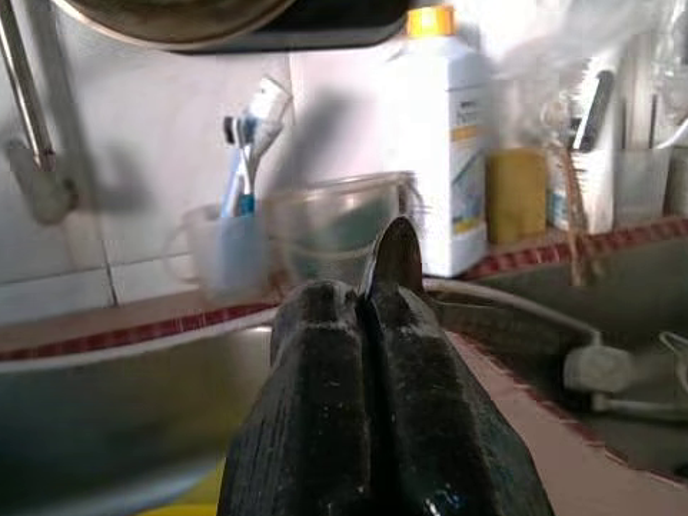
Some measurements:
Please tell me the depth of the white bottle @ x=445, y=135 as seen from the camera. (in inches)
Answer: From the lens, the white bottle @ x=445, y=135 is about 18.8 in away.
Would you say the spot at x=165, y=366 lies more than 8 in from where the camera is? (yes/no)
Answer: Yes.
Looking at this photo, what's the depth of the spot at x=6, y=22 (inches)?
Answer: The scene depth at the spot at x=6, y=22 is 16.2 in.
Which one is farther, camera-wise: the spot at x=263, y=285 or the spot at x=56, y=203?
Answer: Between the spot at x=263, y=285 and the spot at x=56, y=203, the greater distance from the camera belongs to the spot at x=263, y=285.
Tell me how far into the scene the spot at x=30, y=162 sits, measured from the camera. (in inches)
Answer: The scene depth at the spot at x=30, y=162 is 16.0 in.
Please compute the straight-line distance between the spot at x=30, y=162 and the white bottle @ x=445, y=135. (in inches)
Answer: The 3D distance between the spot at x=30, y=162 and the white bottle @ x=445, y=135 comes to 12.6 in.
